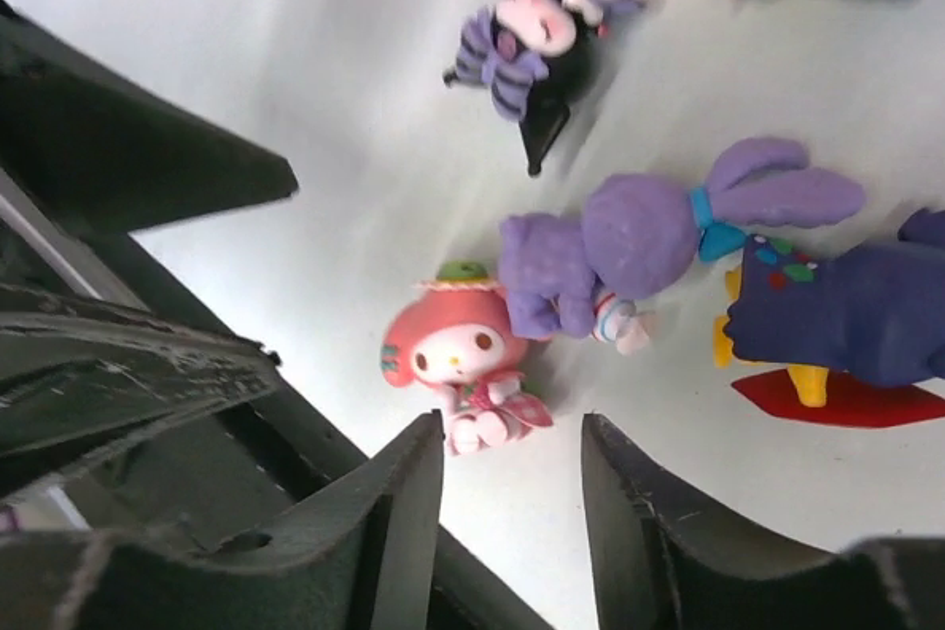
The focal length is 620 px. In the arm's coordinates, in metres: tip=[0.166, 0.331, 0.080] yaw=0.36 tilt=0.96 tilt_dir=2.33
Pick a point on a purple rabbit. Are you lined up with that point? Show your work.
Purple rabbit: pixel (641, 229)
Where the gripper would land if it went straight down: (607, 399)
Gap right in the picture ≈ 0.023 m
Gap up in the picture ≈ 0.048 m
Picture right, in the arm's axes = (cos(yaw), sin(yaw)) = (cos(0.36), sin(0.36)) = (0.936, 0.352)
Picture up, in the arm's axes = (-sin(yaw), cos(yaw)) = (-0.352, 0.936)
Move = gap right * picture right + gap up * picture up = 0.023 * (0.936, 0.352) + 0.048 * (-0.352, 0.936) = (0.005, 0.053) m
New position = tip + move = (0.166, 0.331) + (0.005, 0.053) = (0.171, 0.384) m
Distance to move = sqrt(0.005^2 + 0.053^2) = 0.053 m
Lined up (within 0.02 m)? 0.053 >= 0.02, so no
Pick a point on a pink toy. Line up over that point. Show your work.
Pink toy: pixel (451, 341)
Where the gripper would land if it went straight down: (607, 399)
Gap right in the picture ≈ -0.034 m
Gap up in the picture ≈ 0.019 m
Picture right, in the arm's axes = (cos(yaw), sin(yaw)) = (cos(0.36), sin(0.36)) = (0.936, 0.352)
Picture up, in the arm's axes = (-sin(yaw), cos(yaw)) = (-0.352, 0.936)
Move = gap right * picture right + gap up * picture up = -0.034 * (0.936, 0.352) + 0.019 * (-0.352, 0.936) = (-0.039, 0.006) m
New position = tip + move = (0.166, 0.331) + (-0.039, 0.006) = (0.127, 0.337) m
Distance to move = sqrt((-0.039)^2 + 0.006^2) = 0.039 m
Lined up to begin with (within 0.02 m)? 0.039 >= 0.02, so no
